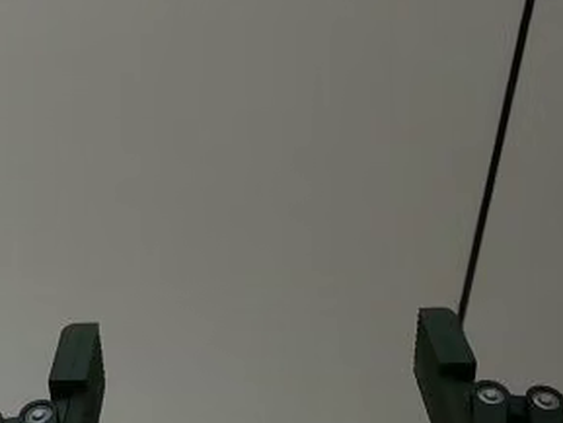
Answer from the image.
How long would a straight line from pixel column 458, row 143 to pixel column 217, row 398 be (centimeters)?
approx. 23.2cm

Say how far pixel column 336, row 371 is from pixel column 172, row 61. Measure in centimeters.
approx. 21.9cm

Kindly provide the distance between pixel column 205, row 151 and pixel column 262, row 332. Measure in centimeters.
approx. 12.3cm

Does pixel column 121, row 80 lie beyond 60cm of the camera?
no

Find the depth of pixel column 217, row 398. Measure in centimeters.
approx. 52.2cm

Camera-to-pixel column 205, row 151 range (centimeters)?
approx. 46.5cm

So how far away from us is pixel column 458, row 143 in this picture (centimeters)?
approx. 43.8cm

